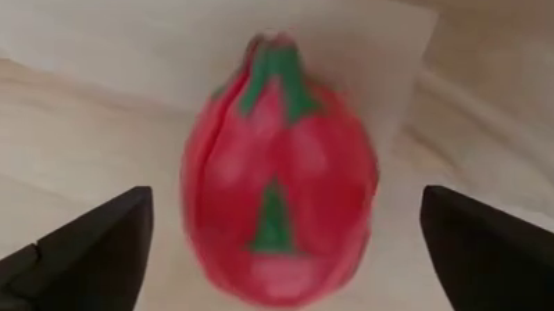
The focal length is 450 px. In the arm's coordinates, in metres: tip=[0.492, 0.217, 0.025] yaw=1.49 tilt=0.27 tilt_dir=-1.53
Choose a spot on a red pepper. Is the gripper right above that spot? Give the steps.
Red pepper: pixel (278, 164)
Where the gripper would land: (294, 204)
Offset right in the image: about -0.004 m
Offset up in the image: about 0.013 m
Image right, in the arm's axes = (cos(yaw), sin(yaw)) = (cos(1.49), sin(1.49)) = (0.081, 0.997)
Image up, in the arm's axes = (-sin(yaw), cos(yaw)) = (-0.997, 0.081)
Move = offset right * image right + offset up * image up = -0.004 * (0.081, 0.997) + 0.013 * (-0.997, 0.081) = (-0.013, -0.003) m
Target = tip + move = (0.492, 0.217) + (-0.013, -0.003) = (0.479, 0.214) m
Distance to move = sqrt((-0.013)^2 + (-0.003)^2) = 0.013 m
Lined up (within 0.02 m)? 0.013 < 0.02, so yes
